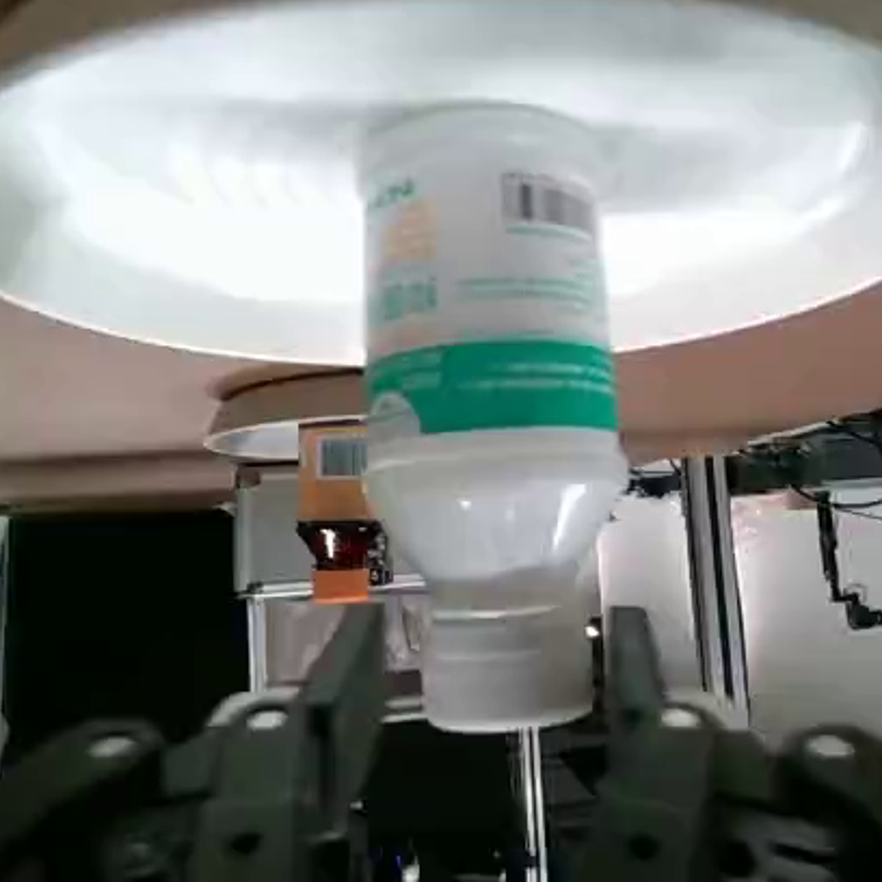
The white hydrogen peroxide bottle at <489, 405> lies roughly 2 inches from the fingertips.
